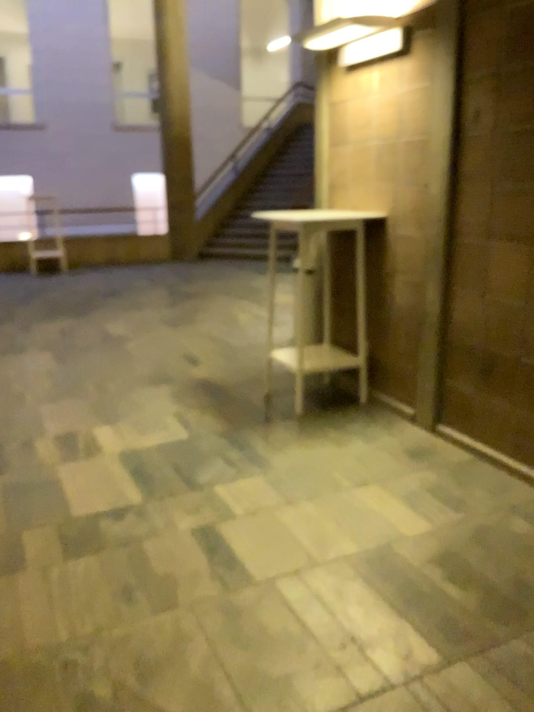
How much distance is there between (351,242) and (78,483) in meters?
2.26

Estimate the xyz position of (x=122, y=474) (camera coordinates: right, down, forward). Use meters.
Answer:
(-0.70, 0.57, 3.04)

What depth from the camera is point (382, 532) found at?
2.53m

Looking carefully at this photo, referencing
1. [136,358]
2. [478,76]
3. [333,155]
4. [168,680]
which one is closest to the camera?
[168,680]

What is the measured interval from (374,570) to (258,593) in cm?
44

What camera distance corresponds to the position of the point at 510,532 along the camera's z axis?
2.50 meters

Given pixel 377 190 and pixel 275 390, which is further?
pixel 275 390

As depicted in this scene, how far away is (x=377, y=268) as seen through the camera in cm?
394

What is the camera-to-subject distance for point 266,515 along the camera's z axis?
2.67 metres

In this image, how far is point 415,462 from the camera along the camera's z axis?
10.3ft

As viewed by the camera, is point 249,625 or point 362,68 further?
point 362,68

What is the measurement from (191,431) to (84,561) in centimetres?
127

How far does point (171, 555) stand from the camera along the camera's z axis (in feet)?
7.84

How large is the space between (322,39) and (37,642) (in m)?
3.20

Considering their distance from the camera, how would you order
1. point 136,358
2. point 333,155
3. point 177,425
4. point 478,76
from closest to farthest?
point 478,76
point 177,425
point 333,155
point 136,358

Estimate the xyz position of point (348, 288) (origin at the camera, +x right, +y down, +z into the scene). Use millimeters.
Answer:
(539, -445, 4183)

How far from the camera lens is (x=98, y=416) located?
3785 millimetres

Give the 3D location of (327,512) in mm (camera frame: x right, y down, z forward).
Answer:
(259, 665, 2691)

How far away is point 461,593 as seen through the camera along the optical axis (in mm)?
2151

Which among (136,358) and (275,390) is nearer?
(275,390)

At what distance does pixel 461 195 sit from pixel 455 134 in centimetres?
30

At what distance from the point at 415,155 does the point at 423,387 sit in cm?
128

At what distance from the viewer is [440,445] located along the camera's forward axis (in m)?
3.36
